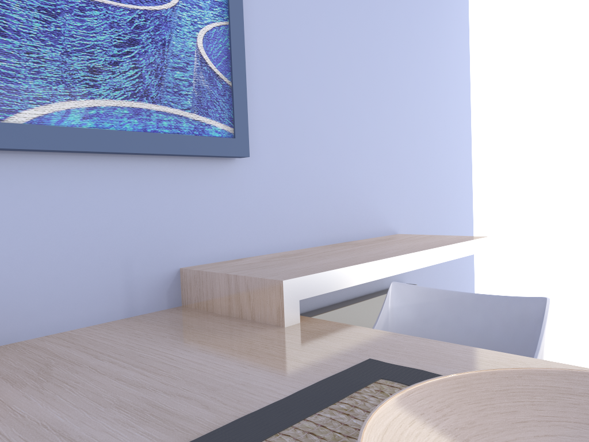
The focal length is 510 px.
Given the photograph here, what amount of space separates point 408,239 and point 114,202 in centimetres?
130

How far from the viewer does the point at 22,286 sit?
1.29 metres

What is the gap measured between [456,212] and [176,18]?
2083mm

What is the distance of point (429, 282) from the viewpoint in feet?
9.20

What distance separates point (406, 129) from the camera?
2618 millimetres

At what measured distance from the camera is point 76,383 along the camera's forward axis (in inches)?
38.2

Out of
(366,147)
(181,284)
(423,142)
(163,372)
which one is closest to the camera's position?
(163,372)

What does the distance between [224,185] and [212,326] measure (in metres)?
0.56

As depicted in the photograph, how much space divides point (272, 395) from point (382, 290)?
1632 millimetres

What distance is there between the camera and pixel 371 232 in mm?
2396

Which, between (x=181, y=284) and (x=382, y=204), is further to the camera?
(x=382, y=204)

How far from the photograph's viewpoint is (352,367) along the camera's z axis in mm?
987

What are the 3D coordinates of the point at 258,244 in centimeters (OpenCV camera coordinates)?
(-13, 9, 187)

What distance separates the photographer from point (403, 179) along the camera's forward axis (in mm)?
2601

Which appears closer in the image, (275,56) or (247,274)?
(247,274)

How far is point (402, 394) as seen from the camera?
2.14 feet

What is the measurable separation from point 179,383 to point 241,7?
1.27 metres

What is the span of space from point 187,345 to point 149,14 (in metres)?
0.94

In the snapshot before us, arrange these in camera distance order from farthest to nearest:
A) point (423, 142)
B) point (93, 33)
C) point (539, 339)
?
point (423, 142), point (93, 33), point (539, 339)

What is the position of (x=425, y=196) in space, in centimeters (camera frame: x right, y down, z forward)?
(71, -13, 277)

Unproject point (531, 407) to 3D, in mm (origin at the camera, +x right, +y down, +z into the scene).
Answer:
(309, 244, 665)

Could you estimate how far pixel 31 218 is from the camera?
4.27 feet

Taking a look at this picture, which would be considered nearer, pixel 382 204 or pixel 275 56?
pixel 275 56
